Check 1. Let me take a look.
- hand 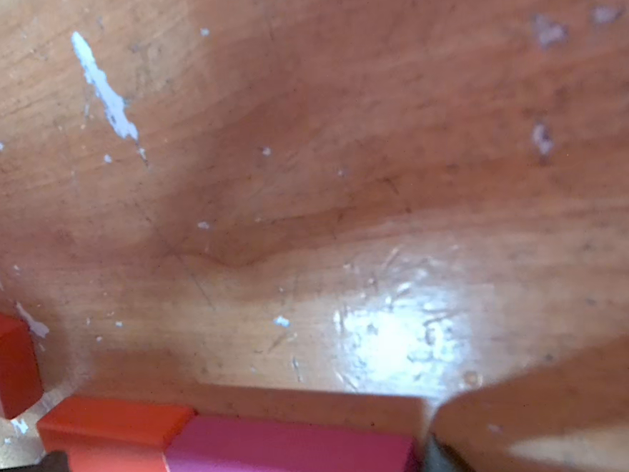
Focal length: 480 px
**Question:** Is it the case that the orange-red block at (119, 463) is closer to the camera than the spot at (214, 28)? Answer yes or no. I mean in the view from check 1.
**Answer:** No.

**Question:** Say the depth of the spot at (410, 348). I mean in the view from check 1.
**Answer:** 9.9 cm.

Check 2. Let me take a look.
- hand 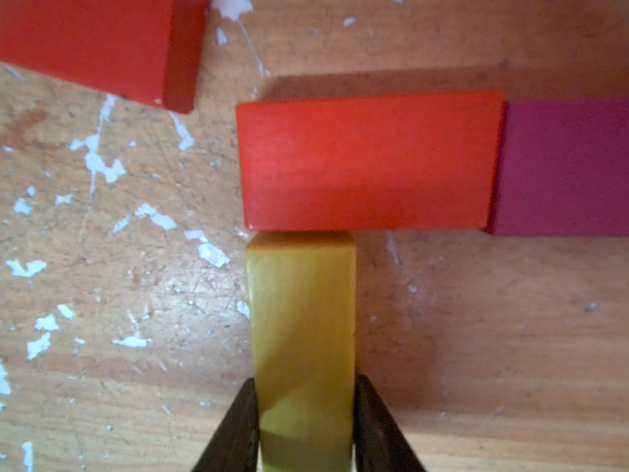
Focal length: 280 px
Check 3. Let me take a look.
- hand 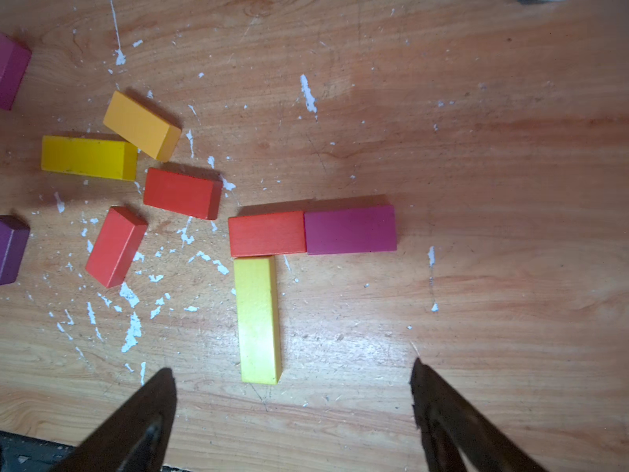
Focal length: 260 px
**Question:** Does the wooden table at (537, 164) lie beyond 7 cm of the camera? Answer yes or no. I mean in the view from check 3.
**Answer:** Yes.

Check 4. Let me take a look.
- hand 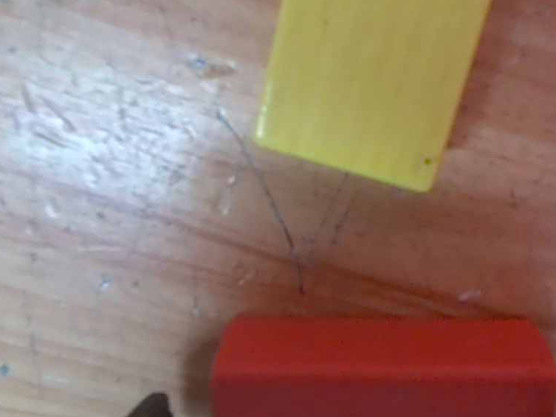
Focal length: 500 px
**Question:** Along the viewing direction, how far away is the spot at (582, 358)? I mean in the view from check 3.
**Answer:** 18.0 cm.

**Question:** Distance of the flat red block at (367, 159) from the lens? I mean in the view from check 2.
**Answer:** 6.5 cm.

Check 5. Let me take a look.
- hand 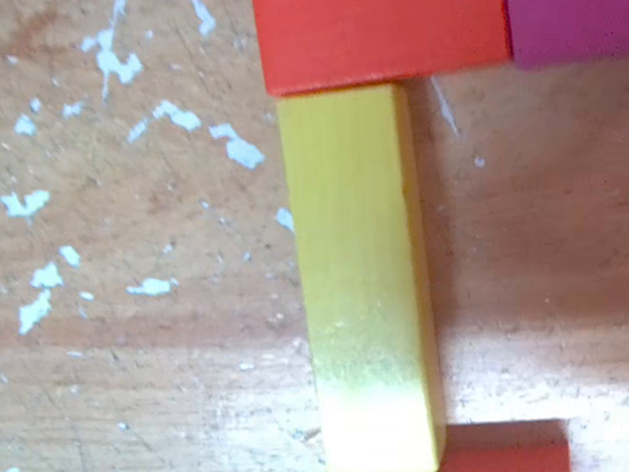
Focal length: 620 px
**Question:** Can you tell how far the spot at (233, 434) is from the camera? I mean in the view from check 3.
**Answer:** 22.2 cm.

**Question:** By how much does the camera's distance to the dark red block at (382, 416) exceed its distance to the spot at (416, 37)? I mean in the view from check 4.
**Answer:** 2.3 cm.

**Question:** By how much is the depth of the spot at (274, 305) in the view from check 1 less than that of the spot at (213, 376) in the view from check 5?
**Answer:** 7.9 cm.

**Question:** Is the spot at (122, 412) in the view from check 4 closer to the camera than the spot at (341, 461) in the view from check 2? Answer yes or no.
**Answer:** No.

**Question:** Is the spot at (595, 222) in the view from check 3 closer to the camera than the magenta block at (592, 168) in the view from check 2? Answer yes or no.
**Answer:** No.

